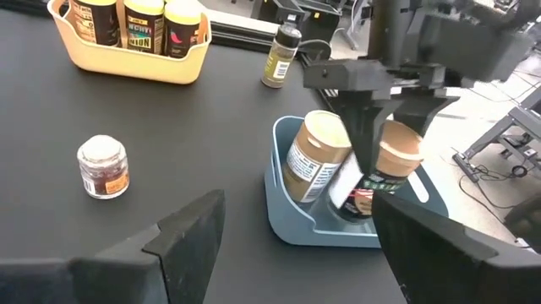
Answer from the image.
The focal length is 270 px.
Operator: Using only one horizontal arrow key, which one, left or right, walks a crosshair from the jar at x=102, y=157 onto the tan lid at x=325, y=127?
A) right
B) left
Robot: A
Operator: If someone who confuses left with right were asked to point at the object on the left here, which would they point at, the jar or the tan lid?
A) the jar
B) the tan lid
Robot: B
